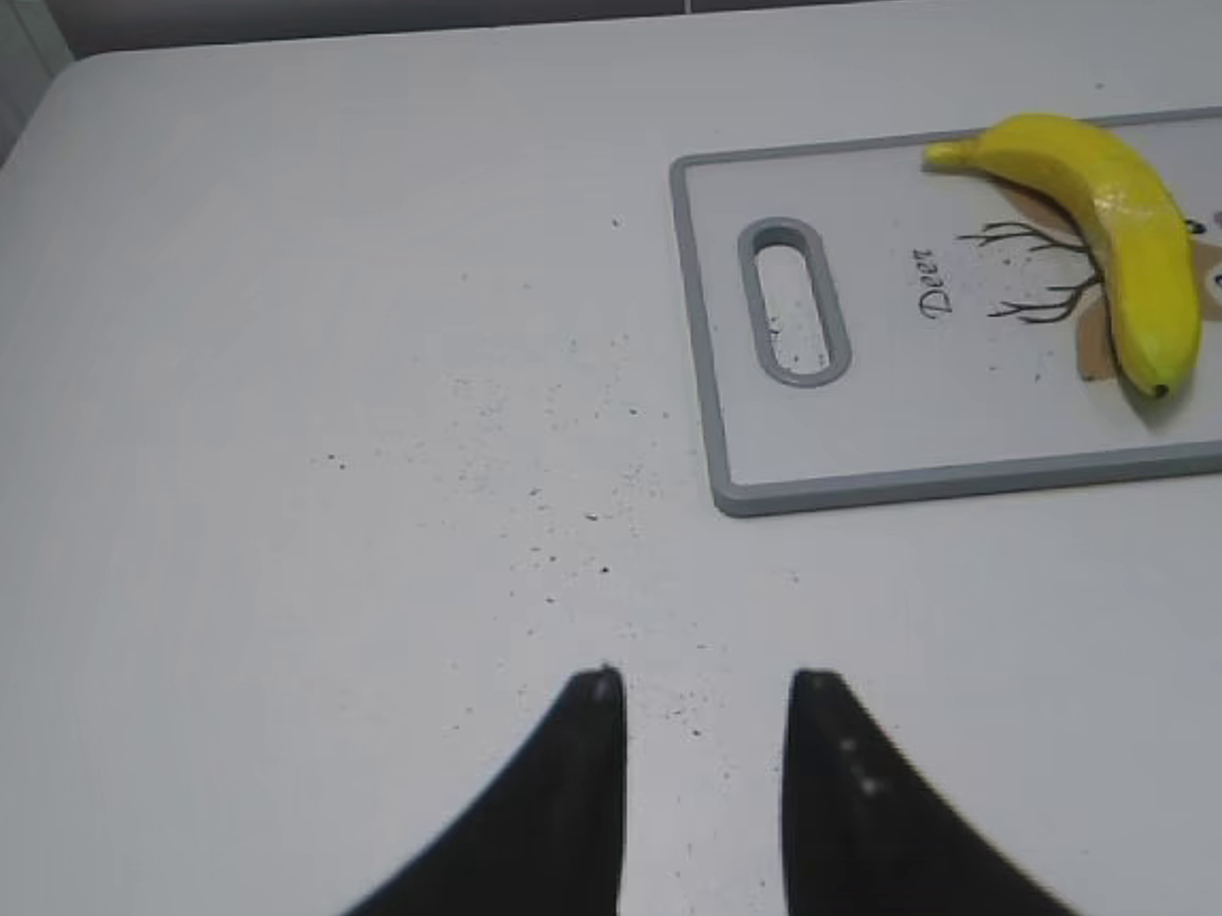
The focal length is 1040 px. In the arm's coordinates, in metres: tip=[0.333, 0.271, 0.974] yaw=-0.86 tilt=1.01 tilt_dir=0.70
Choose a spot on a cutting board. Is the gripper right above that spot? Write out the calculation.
Cutting board: pixel (927, 360)
Spot straight below the gripper: below the image
Error right in the image ≈ 0.102 m
Error up in the image ≈ 0.261 m
Image right, in the arm's axes = (cos(yaw), sin(yaw)) = (cos(-0.86), sin(-0.86)) = (0.652, -0.758)
Image up, in the arm's axes = (-sin(yaw), cos(yaw)) = (0.758, 0.652)
Move = error right × image right + error up × image up = 0.102 × (0.652, -0.758) + 0.261 × (0.758, 0.652) = (0.264, 0.093) m
Goal = tip + move = (0.333, 0.271) + (0.264, 0.093) = (0.597, 0.364) m
Distance to move = √(0.264² + 0.093²) = 0.280 m
Lined up (within 0.02 m)? 0.280 ≥ 0.02, so no
